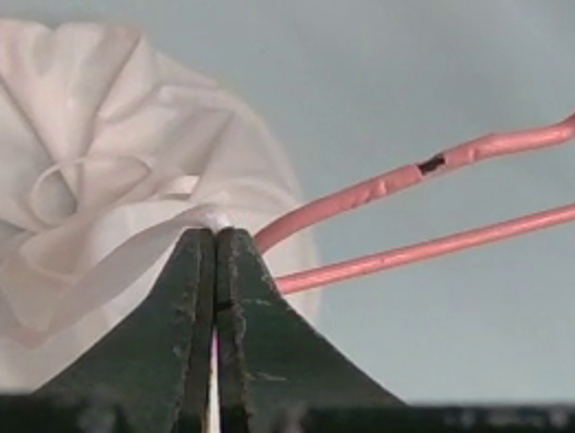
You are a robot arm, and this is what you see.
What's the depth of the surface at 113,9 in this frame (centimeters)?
44.4 cm
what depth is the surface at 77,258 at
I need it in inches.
14.4 in
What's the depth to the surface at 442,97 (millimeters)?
512 mm
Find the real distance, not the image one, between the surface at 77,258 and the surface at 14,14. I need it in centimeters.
14.2 cm
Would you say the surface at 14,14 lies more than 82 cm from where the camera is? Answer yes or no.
No
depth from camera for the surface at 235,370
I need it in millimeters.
88 mm
